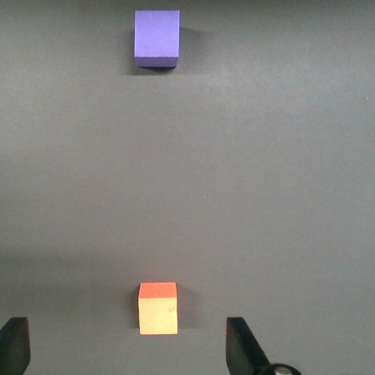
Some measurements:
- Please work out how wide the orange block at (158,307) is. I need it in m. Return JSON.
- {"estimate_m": 0.061}
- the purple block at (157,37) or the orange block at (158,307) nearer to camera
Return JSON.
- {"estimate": "purple block"}
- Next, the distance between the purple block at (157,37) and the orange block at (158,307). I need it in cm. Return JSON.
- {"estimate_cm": 39.2}
